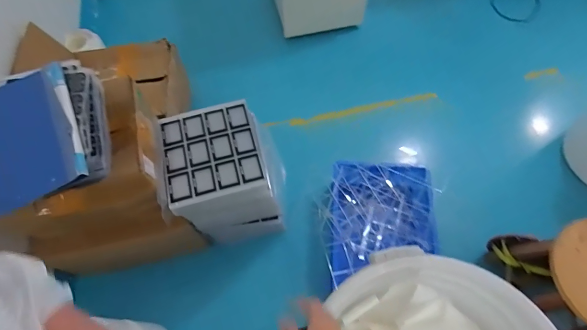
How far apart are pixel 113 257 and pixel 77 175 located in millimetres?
545

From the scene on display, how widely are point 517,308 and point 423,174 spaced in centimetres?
61.6

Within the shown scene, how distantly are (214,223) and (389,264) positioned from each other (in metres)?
0.615

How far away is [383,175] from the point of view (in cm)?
126.5

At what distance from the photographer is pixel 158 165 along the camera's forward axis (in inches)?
40.06

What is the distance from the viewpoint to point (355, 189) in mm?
1247

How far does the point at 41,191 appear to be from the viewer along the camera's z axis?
0.761 meters

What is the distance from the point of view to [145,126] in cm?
100.9

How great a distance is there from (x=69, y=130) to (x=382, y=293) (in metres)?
0.847

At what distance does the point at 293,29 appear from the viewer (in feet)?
5.868

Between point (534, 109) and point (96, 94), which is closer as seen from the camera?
point (96, 94)

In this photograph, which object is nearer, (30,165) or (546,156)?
(30,165)

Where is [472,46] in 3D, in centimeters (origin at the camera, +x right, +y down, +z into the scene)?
(106.1, -70.2, 205.0)

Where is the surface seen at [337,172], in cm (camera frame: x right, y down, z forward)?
(16.5, 2.8, 129.7)

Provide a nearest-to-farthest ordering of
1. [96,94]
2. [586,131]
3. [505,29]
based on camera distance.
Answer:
[96,94] → [586,131] → [505,29]

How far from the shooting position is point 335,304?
725 millimetres

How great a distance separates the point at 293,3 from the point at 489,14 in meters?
1.108

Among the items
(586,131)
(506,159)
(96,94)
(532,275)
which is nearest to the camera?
(96,94)

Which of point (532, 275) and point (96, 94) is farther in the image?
point (532, 275)

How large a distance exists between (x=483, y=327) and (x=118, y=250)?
1100mm

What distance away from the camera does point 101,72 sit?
54.74 inches

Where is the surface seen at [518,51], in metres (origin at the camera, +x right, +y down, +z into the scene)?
(1.282, -0.646, 1.965)

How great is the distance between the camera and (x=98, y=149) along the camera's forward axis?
85.4cm
